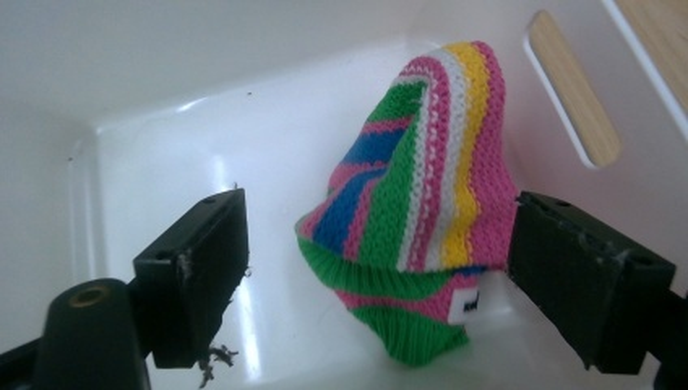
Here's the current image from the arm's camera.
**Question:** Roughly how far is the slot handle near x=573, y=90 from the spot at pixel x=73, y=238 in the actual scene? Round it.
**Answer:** 31 cm.

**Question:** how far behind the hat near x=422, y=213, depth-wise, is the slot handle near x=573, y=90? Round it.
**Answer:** 8 cm.

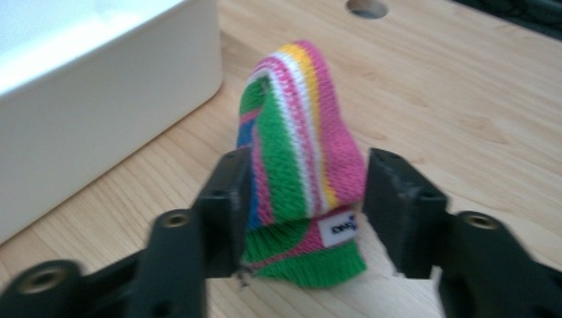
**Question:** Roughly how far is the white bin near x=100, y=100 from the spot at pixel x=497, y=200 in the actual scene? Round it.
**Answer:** 27 cm.

